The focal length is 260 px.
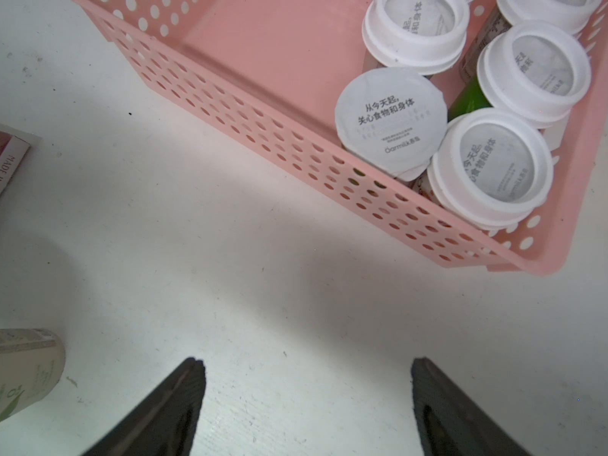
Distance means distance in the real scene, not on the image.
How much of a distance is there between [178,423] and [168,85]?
0.718 feet

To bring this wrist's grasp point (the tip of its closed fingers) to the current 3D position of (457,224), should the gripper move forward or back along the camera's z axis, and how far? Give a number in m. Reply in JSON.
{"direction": "forward", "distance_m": 0.044}

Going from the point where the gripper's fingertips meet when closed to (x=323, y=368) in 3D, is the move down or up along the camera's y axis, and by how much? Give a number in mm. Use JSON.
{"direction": "down", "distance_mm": 49}

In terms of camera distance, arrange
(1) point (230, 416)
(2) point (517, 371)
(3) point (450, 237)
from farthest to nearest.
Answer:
(2) point (517, 371), (1) point (230, 416), (3) point (450, 237)

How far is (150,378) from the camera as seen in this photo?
0.609 feet

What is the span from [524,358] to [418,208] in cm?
16.4

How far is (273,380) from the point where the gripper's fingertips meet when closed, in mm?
113

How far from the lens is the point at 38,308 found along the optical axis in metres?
0.191

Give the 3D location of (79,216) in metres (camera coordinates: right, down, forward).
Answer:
(-0.184, -0.009, 0.207)

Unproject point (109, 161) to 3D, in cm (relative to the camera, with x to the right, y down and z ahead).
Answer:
(-16.9, -5.4, 22.0)

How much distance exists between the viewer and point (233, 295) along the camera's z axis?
0.664 feet

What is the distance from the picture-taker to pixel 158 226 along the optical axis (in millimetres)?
210

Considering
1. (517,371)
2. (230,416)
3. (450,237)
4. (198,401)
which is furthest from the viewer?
(517,371)

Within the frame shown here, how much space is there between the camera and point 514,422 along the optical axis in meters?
0.196

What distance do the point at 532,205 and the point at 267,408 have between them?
211mm

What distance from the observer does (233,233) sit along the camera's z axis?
21.3 centimetres

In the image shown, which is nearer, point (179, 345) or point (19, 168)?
point (179, 345)

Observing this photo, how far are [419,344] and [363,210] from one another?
0.356 feet

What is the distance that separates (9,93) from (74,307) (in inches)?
7.71

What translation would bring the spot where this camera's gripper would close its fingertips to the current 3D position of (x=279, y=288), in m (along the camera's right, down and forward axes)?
(-0.019, -0.005, 0.110)

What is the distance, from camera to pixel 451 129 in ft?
0.527

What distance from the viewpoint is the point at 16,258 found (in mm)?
197

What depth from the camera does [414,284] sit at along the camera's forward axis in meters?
0.214

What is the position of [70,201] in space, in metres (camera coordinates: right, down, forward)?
(-0.193, -0.020, 0.210)

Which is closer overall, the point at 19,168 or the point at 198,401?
the point at 198,401

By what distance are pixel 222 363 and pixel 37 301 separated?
0.148 meters

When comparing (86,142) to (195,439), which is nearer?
(195,439)
